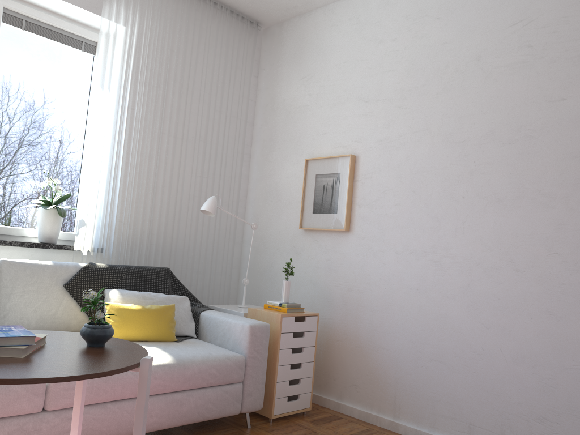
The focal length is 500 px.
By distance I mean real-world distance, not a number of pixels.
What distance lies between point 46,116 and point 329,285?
2.20 metres

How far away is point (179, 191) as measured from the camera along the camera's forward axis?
3.67 metres

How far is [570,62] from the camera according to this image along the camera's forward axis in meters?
2.55

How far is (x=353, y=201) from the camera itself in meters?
3.43

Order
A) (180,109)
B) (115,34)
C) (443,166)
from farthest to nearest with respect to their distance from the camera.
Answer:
(180,109), (115,34), (443,166)

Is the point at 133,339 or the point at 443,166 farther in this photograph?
the point at 443,166

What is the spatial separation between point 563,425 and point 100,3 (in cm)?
362

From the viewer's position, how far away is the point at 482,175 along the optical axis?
281 cm

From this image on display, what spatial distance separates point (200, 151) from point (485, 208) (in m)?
2.08

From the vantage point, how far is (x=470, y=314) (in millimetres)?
2777

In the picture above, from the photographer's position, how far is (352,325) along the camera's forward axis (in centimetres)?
333

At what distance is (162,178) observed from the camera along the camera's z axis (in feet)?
11.7

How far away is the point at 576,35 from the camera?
8.36 ft

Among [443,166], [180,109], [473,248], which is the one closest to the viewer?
[473,248]

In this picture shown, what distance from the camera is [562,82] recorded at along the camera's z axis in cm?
257

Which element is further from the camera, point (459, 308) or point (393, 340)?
point (393, 340)

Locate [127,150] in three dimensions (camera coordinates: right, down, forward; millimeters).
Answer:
(-1091, -505, 3364)

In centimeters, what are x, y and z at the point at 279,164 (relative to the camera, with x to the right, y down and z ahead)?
(-8, -49, 399)

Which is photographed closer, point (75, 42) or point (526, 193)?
point (526, 193)

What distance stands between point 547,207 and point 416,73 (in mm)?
1186

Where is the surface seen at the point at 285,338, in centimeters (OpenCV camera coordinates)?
(-3, 68, 301)

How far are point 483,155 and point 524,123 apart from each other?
262 mm

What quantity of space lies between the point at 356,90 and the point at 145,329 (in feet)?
6.93
